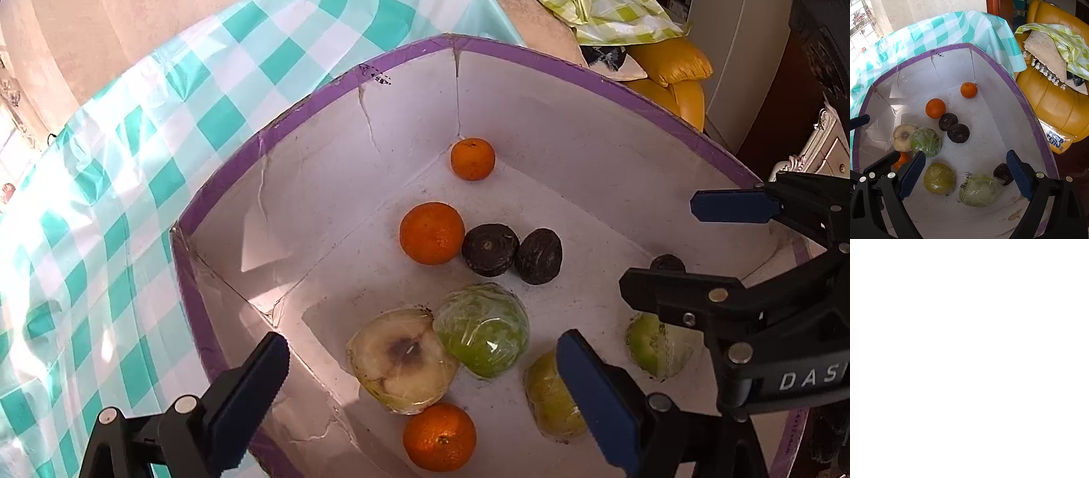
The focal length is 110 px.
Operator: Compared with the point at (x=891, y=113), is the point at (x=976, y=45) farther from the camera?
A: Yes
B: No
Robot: B
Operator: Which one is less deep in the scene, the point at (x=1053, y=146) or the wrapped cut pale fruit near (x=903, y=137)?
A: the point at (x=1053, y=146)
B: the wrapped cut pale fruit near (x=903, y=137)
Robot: B
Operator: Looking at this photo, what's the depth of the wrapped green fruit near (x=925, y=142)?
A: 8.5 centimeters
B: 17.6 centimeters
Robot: B
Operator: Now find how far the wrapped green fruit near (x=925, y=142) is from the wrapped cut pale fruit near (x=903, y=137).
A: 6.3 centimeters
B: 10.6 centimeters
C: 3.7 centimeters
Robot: A
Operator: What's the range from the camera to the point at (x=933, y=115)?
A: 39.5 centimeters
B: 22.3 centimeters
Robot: B
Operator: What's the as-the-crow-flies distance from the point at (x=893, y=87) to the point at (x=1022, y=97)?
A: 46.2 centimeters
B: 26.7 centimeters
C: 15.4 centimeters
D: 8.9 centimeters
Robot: B
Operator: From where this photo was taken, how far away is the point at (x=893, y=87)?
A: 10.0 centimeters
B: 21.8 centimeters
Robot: B
